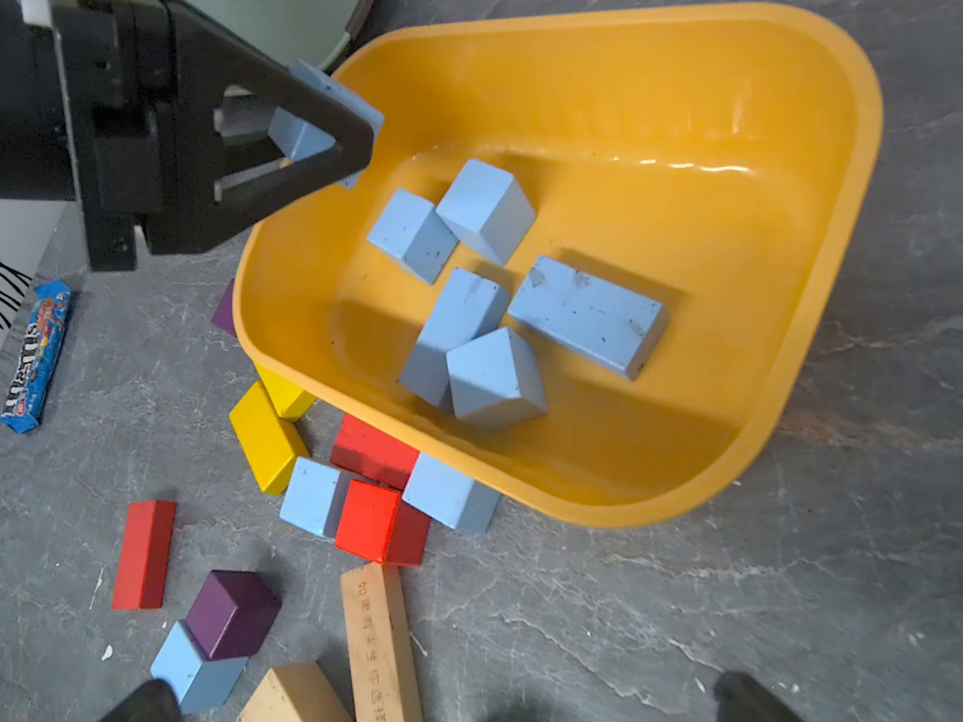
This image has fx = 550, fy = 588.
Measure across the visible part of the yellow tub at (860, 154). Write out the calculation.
Real size ≈ 17.2 cm
Edges: (525, 506), (580, 14)
Apparent size = √((580 - 525)² + (506 - 14)²) = 495 px
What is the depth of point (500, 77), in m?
0.25
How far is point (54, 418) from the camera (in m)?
0.47
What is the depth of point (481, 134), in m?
0.29
